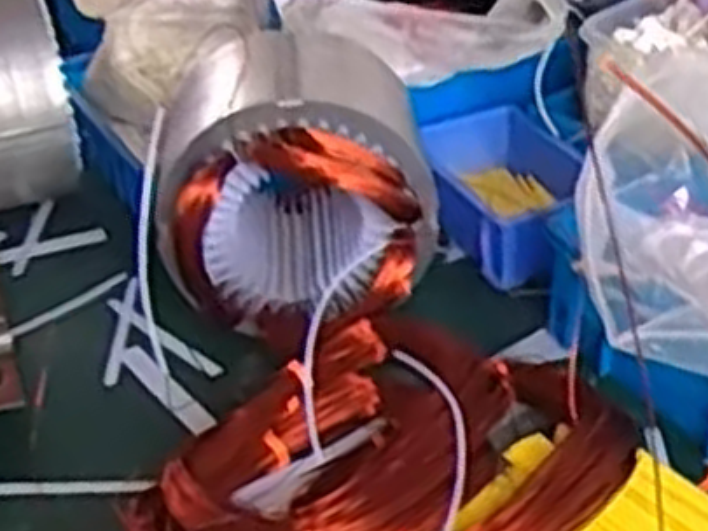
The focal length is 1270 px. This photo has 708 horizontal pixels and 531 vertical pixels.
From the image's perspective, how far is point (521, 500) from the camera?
2.072 ft

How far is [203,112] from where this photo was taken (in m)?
0.747

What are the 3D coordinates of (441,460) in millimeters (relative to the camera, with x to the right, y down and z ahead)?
(44, 96, 627)

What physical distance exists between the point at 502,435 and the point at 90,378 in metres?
0.240

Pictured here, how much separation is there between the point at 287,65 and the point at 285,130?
1.76 inches

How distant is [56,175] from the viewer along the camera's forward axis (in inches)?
34.79

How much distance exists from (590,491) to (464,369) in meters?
0.092

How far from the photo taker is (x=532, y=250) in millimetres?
781

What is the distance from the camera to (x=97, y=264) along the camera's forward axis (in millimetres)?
861

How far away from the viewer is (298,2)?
2.903 ft

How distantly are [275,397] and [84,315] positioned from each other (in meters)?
0.192

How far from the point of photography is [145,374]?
0.754 meters

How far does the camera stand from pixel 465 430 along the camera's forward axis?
2.057 feet

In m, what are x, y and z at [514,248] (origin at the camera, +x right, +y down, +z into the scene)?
(0.100, -0.011, 0.783)

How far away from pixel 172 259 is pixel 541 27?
0.315 meters

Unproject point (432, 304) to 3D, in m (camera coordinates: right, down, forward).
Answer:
(0.052, 0.025, 0.824)

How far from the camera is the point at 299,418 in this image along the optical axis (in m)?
0.684

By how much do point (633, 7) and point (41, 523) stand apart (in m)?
0.542
